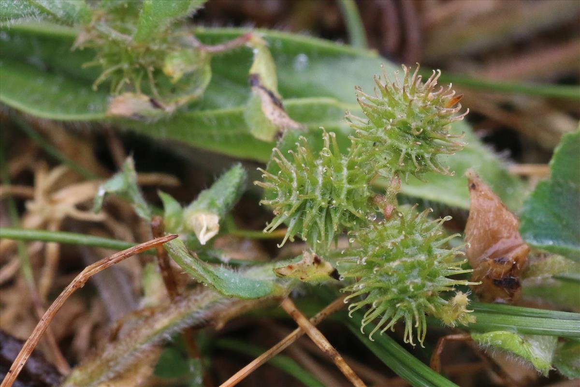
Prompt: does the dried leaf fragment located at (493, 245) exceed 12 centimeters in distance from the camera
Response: no

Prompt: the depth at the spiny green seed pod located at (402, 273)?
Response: 4.3 centimeters

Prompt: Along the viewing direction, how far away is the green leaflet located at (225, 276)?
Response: 4.8 centimeters

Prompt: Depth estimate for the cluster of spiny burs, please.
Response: 4.5 centimeters

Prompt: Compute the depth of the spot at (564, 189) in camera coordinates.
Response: 5.2 centimeters

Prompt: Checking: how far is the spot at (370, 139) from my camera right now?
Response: 4.5 centimeters

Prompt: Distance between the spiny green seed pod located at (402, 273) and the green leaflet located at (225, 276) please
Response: 1.1 centimeters

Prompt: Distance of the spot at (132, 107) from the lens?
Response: 5.6 centimeters

